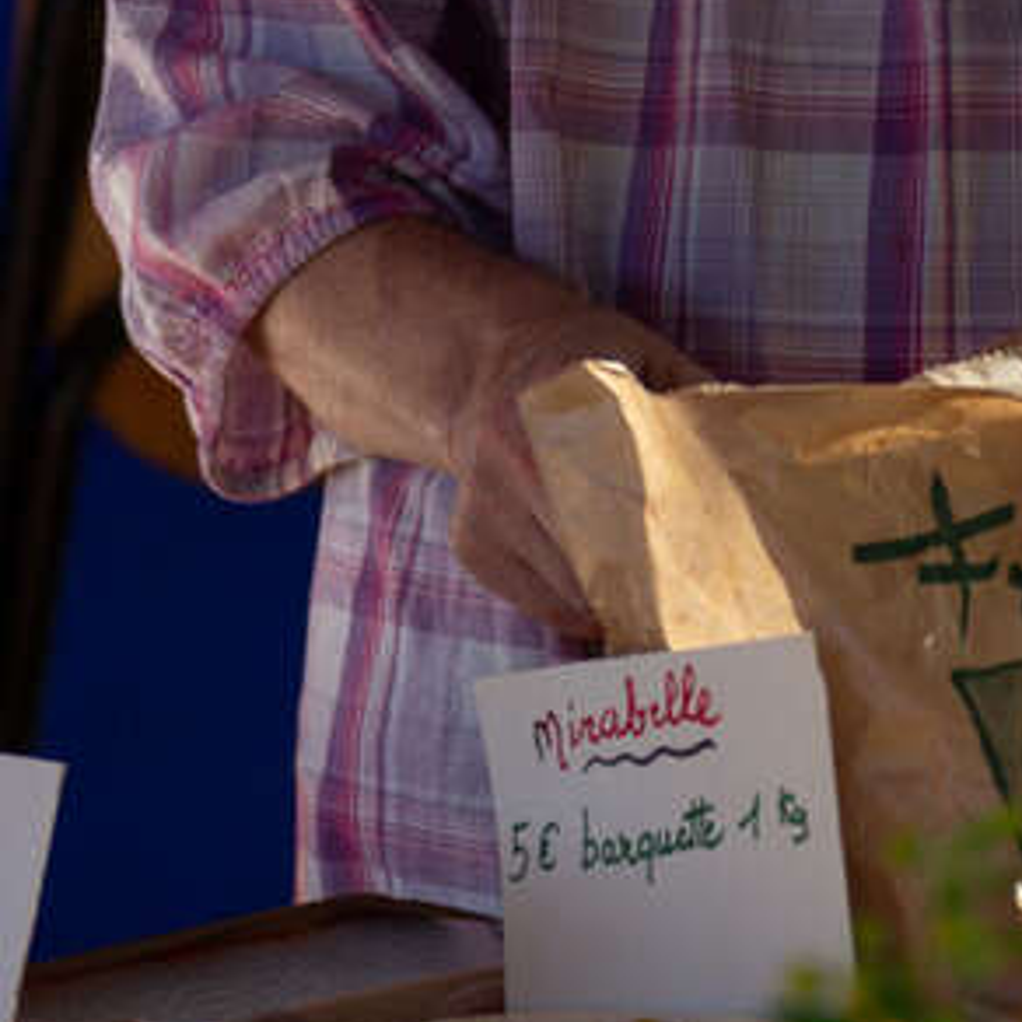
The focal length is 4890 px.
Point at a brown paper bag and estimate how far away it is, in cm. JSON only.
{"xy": [922, 586], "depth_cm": 156.0}
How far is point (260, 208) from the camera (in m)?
1.88
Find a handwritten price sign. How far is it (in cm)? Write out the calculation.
Pixel: (666, 831)
Edge pixels: (638, 1009), (694, 652)
Size in pixels = √((694 − 638)² + (1009 − 652)²) = 361 px
True size ≈ 11.8 cm
Depth = focal length × true size / size in pixels = 4890 × 11.8 / 361 = 159.8 cm
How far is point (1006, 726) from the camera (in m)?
1.56
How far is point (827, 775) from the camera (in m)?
1.54
